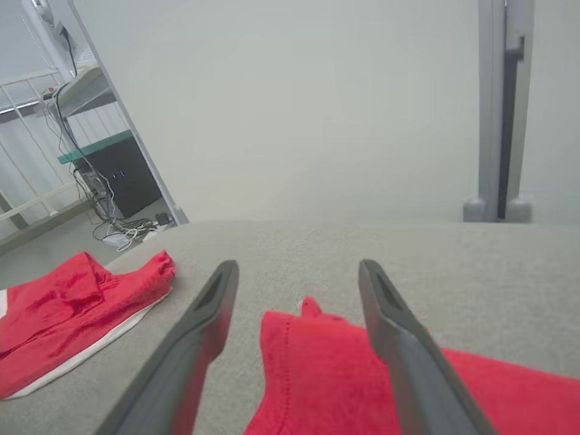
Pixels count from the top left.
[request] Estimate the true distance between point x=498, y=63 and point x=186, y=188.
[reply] Straight line: 0.878 metres.
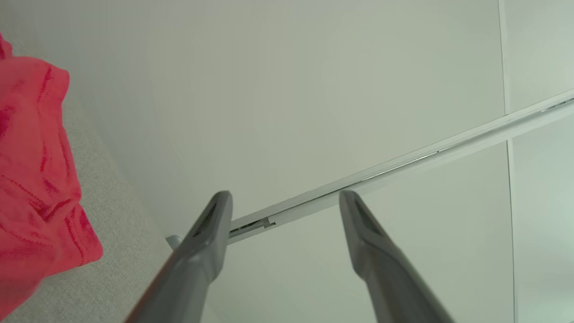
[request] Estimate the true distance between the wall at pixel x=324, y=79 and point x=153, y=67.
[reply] Straight line: 0.396 metres.
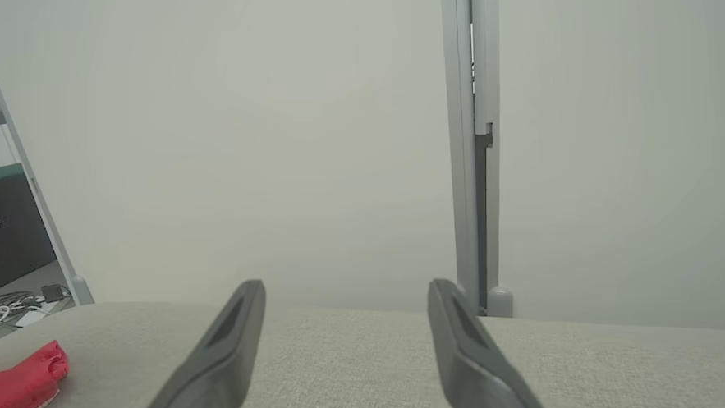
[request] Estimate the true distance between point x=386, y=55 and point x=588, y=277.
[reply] Straight line: 0.434 metres.
